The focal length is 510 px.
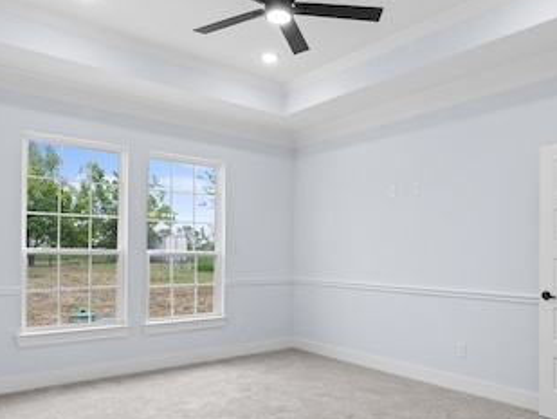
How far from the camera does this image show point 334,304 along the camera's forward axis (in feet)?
18.9

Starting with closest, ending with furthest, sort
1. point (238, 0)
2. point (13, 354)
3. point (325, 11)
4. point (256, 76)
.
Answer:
point (325, 11)
point (238, 0)
point (13, 354)
point (256, 76)

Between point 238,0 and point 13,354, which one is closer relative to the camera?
point 238,0

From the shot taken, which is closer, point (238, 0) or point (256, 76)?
point (238, 0)

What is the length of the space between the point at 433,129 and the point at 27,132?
3.63 meters

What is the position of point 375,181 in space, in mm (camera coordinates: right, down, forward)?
(1055, -283, 5336)

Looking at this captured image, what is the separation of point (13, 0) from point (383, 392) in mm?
4182

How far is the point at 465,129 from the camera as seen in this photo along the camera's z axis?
14.6 feet

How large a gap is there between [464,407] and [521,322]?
83 centimetres

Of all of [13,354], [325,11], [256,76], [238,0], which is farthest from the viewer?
[256,76]

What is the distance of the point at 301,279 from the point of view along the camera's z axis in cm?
627

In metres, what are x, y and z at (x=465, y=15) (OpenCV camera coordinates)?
(1.43, -1.45, 3.82)

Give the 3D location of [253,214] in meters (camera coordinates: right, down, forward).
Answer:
(-0.27, 0.07, 6.16)

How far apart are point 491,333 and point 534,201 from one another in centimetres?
116

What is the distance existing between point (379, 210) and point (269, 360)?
205cm

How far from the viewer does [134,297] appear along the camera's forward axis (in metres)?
5.22

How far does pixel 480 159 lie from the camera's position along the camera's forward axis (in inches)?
169

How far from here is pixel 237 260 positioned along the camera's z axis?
19.6 feet

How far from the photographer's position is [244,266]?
604 cm

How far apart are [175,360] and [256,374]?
0.96 m

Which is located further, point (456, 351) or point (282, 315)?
point (282, 315)

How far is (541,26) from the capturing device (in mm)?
3350

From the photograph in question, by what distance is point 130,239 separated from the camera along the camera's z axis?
524 cm
